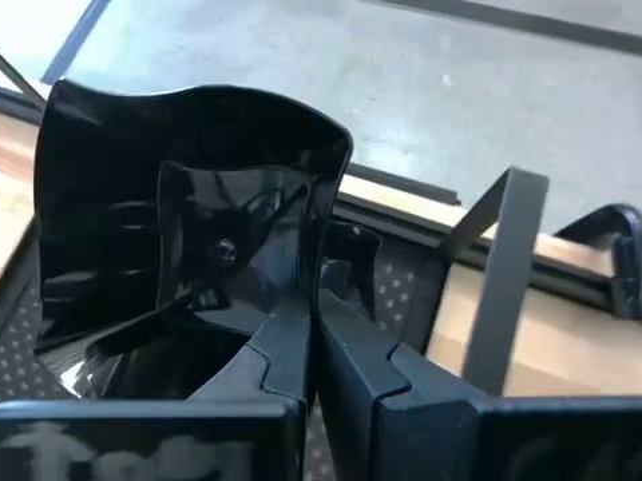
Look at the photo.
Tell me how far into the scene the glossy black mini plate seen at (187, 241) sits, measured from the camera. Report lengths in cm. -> About 13.8 centimeters.
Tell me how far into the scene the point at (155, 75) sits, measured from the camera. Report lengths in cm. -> About 138.9 centimeters.
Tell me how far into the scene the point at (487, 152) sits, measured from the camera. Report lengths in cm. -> About 124.7 centimeters.
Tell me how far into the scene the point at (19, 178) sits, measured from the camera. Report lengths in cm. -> About 35.7 centimeters.
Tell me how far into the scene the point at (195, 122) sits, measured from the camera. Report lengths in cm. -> About 11.7 centimeters.
